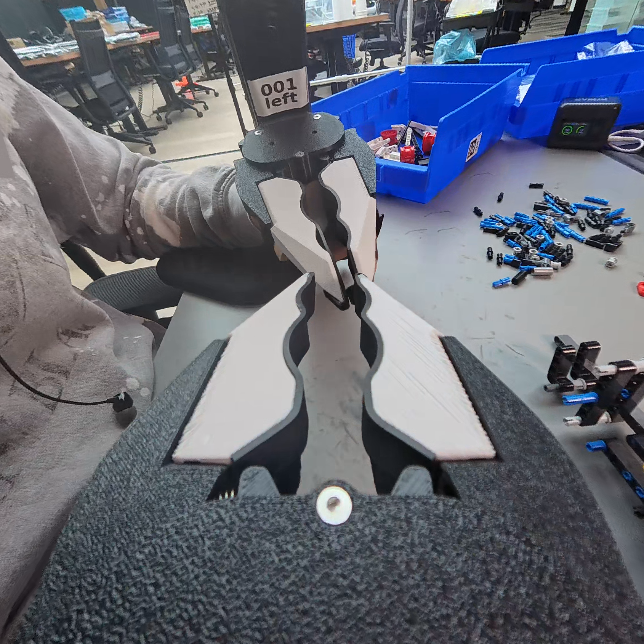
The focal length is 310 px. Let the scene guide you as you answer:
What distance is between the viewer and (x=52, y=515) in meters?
0.18

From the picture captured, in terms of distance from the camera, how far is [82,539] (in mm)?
55

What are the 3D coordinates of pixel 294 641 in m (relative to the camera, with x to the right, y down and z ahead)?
(-0.003, 0.040, 0.041)

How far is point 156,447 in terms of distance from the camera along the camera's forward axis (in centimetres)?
6.8

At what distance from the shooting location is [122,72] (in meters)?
3.86

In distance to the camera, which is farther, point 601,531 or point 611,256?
point 611,256

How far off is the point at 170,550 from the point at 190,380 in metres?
0.04

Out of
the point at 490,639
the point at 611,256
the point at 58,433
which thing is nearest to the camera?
the point at 490,639

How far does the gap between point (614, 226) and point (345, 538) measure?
42.5 centimetres

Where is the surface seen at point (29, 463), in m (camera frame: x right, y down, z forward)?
(-0.158, 0.076, 0.180)

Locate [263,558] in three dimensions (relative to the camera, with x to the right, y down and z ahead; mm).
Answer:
(-8, 35, 48)

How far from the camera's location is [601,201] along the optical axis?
333mm

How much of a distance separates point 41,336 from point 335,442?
202mm

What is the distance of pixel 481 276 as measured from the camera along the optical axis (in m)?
0.29

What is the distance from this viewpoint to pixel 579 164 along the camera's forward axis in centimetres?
40.5

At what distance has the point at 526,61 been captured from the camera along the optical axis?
0.56 metres

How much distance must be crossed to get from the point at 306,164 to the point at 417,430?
189mm

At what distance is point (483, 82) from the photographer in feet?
1.56

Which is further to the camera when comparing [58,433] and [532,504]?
[58,433]

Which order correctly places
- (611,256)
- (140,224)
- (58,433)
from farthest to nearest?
(140,224), (611,256), (58,433)

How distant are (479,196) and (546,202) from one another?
0.252ft

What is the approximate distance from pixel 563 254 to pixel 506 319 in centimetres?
10.7
